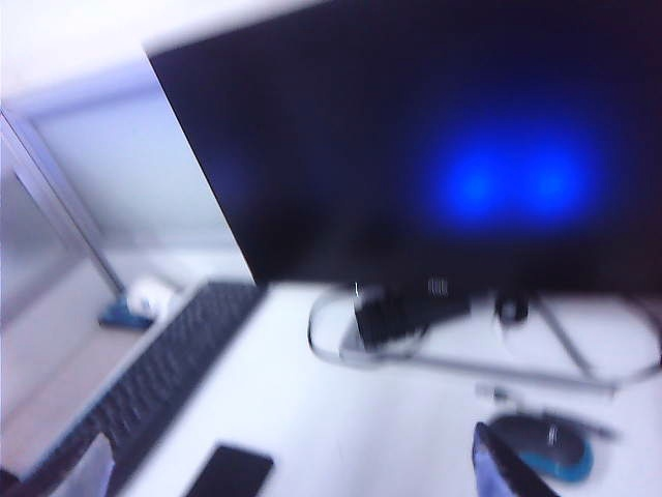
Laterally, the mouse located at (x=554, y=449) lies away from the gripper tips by 8.0 inches right.
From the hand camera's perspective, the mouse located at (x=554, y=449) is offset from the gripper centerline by 11.8 inches down.
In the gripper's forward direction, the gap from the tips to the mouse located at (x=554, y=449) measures 8.3 inches.
